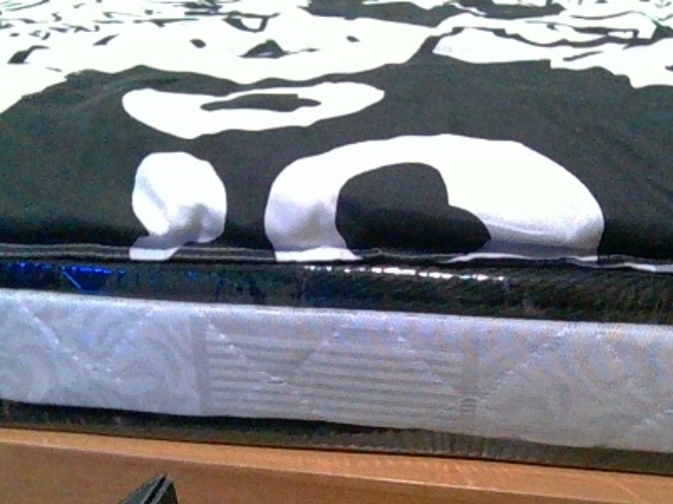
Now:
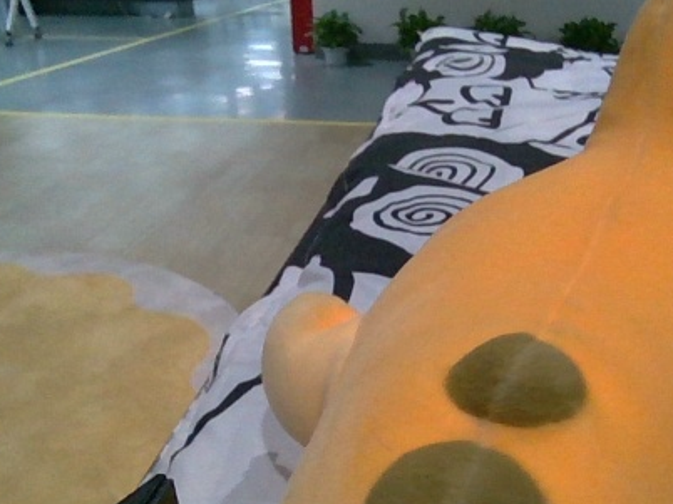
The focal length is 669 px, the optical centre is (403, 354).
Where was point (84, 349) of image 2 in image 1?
hidden
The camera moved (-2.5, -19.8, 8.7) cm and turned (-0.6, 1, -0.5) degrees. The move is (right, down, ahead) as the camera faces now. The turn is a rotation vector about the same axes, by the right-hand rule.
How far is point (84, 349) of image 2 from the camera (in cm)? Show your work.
In image 1: hidden, so can't triangulate
Estimated depth: about 127.7 cm
